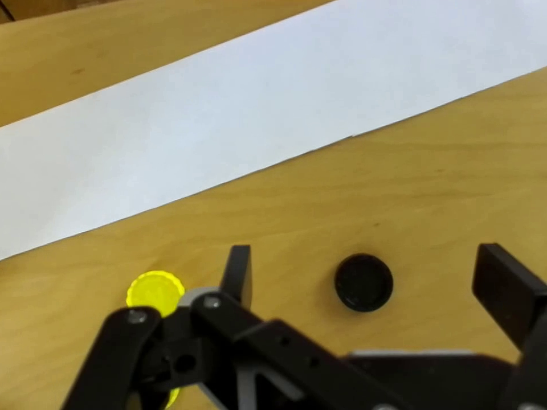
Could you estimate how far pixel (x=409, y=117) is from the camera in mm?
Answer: 229
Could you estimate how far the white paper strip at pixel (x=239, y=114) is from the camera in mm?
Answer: 236
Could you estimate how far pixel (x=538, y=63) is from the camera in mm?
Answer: 223
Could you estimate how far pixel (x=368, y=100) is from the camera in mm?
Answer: 230
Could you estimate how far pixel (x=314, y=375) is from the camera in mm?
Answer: 81
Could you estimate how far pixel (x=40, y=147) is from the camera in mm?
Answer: 245
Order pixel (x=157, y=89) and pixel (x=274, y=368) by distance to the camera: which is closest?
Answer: pixel (x=274, y=368)
